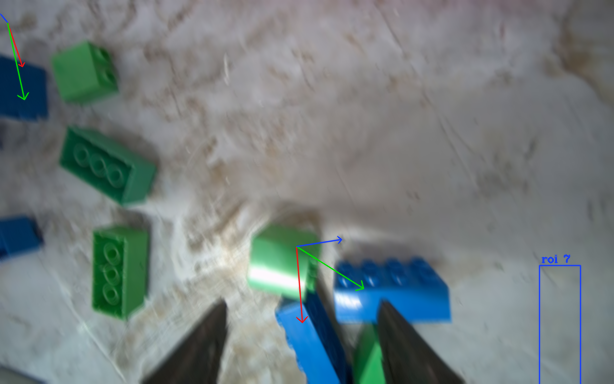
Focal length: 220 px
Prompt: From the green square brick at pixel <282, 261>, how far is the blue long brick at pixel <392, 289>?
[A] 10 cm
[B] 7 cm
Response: [B] 7 cm

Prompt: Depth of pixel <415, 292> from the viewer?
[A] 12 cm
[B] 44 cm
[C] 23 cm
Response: [A] 12 cm

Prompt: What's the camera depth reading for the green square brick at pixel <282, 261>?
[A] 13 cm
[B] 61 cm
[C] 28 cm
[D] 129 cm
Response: [A] 13 cm

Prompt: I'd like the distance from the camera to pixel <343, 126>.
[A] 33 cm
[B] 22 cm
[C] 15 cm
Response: [C] 15 cm

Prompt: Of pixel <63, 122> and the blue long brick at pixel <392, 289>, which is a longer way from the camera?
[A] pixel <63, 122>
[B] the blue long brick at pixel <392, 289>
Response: [A] pixel <63, 122>

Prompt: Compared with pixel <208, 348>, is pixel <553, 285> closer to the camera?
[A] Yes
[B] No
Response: [B] No

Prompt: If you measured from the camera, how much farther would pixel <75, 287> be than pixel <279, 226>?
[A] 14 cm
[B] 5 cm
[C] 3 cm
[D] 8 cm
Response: [B] 5 cm

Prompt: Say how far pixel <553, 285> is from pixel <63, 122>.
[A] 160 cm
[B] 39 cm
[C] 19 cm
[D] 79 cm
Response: [B] 39 cm

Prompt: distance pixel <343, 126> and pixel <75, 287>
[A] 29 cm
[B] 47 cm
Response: [A] 29 cm

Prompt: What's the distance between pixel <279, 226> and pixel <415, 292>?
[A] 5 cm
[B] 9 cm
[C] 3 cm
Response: [B] 9 cm

